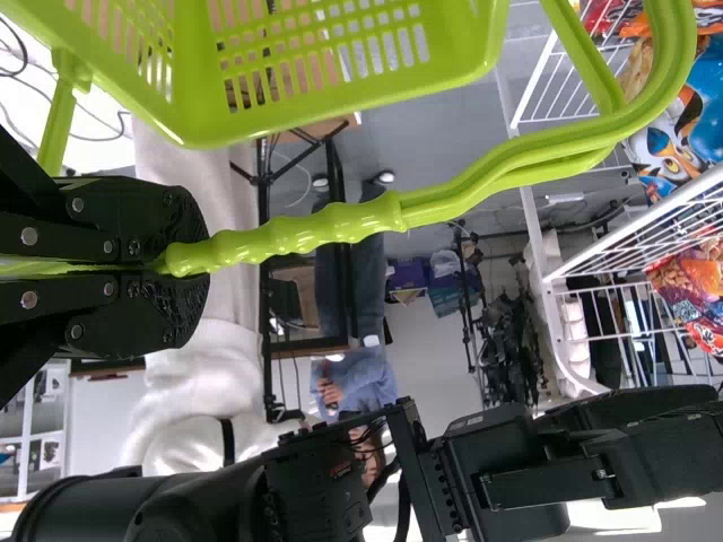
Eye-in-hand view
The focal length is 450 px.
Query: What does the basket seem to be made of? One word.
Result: Plastic
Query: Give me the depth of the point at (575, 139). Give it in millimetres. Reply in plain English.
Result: 153 mm from the camera.
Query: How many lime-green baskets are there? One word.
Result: One
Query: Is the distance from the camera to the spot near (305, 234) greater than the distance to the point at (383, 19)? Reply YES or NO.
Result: NO.
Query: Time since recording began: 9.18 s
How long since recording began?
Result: It has been 9.18 s since recording began.
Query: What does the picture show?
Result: A black gripper holds the handle of a lime-green basket in a cluttered room, with snack bags on white wire racks and a person in the background.
